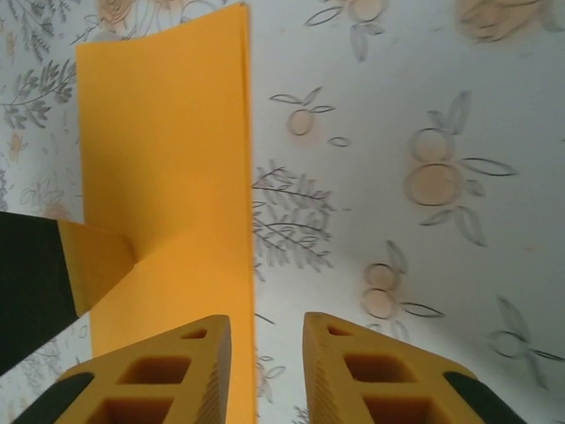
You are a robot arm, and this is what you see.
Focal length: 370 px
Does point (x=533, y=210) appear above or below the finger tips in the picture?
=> In the picture, point (x=533, y=210) is above the finger tips.
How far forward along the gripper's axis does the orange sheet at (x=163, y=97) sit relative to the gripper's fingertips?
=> The approach depth from the fingertips to the orange sheet at (x=163, y=97) is about 8.6 cm.
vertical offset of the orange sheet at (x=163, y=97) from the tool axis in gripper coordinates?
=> In the gripper's frame, the vertical correction needed to align with the orange sheet at (x=163, y=97) is 4.2 cm up.
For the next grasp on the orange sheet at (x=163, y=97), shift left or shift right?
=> The orange sheet at (x=163, y=97) lies to the gripper's left.
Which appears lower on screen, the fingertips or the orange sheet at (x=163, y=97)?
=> In the 2D image, the fingertips appear lower than the orange sheet at (x=163, y=97).
